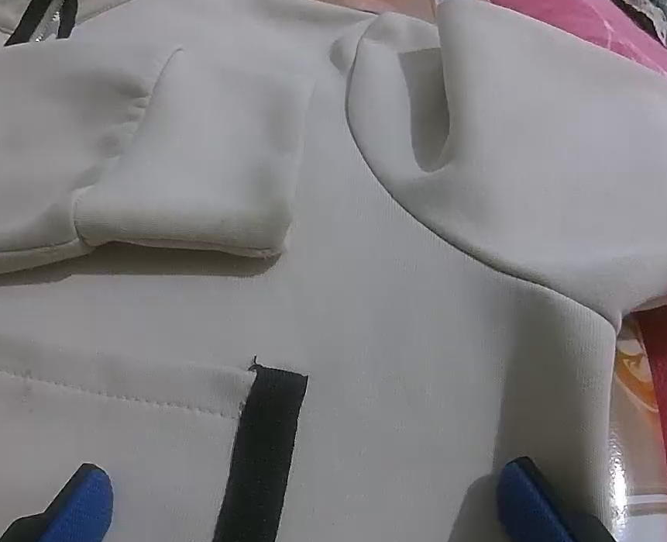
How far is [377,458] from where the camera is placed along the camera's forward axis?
0.111m

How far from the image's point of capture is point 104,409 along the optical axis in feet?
0.372

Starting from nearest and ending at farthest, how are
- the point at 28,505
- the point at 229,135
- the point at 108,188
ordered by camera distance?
1. the point at 28,505
2. the point at 108,188
3. the point at 229,135

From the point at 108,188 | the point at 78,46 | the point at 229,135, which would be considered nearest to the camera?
the point at 108,188

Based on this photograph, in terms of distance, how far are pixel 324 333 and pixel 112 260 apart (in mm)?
72

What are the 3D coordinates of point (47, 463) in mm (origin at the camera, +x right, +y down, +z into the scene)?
(-75, 48, 102)

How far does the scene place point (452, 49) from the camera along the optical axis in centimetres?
18.7

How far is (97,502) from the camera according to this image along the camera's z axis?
8.9cm

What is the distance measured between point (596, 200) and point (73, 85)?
0.726 ft

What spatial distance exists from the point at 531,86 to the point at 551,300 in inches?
4.00

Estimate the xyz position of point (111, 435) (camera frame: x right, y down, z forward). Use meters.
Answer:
(-0.058, 0.042, 0.110)

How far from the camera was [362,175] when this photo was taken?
0.164 meters

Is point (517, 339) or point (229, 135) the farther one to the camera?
point (229, 135)

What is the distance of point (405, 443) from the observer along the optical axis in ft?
0.372

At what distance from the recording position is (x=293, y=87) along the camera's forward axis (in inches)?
7.47

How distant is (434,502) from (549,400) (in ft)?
0.127

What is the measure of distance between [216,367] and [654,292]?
0.139 meters

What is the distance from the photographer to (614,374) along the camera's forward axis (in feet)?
0.418

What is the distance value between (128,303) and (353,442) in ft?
0.252

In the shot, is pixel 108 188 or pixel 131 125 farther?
pixel 131 125

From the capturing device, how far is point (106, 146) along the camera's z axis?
6.55 inches

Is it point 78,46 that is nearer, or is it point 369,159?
point 369,159

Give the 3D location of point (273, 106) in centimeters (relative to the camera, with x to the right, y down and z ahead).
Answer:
(-2.2, -6.5, 18.1)
